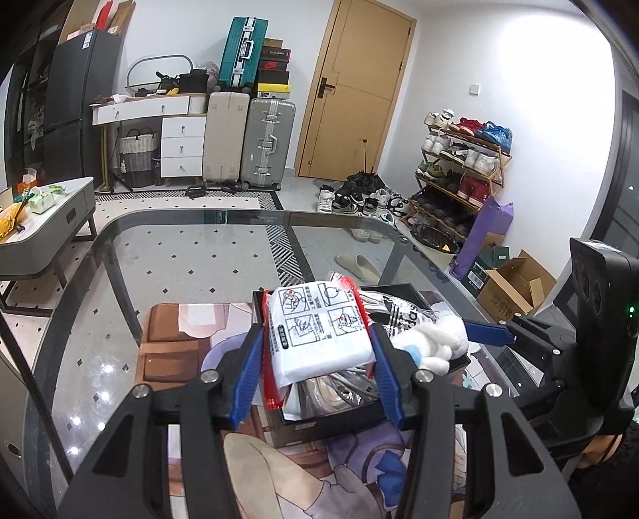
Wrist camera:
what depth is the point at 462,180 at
About 1371 millimetres from the camera.
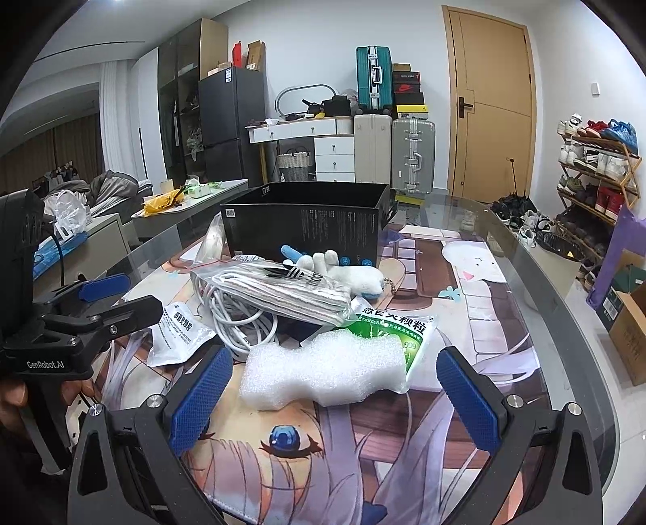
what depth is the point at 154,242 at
About 399 millimetres from the camera.
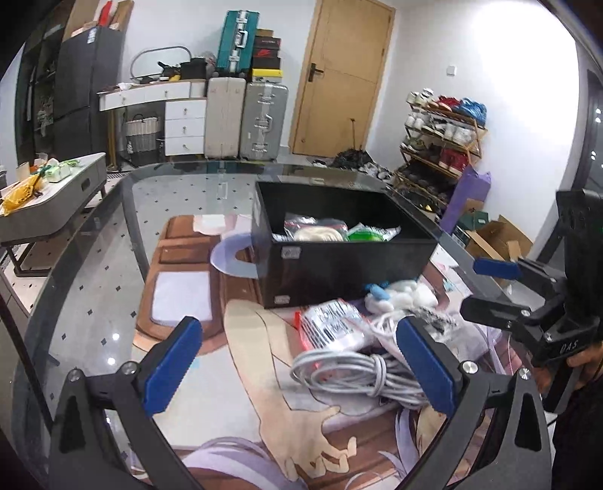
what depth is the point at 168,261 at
About 225 millimetres from the camera.
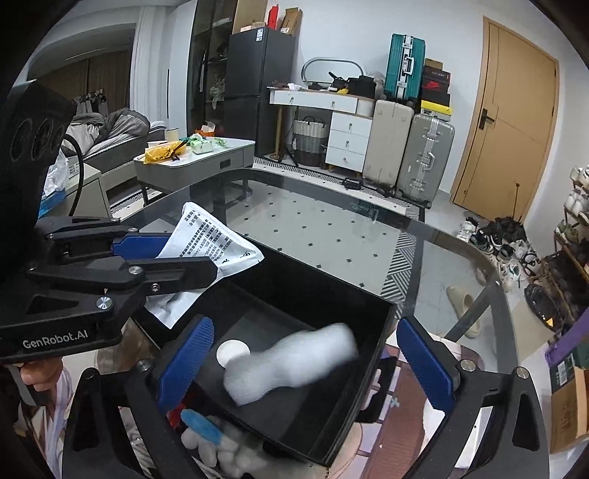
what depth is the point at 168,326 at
About 113 millimetres from the camera.
